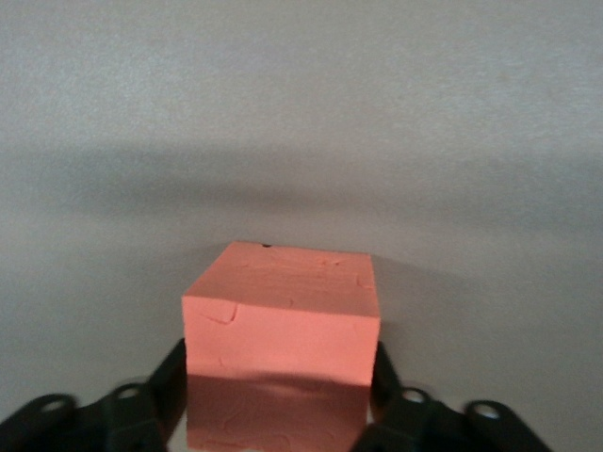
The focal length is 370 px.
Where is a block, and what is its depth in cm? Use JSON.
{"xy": [281, 319], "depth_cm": 10.9}
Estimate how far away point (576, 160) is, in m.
0.14
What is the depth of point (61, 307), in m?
0.18
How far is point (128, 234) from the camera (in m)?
0.17
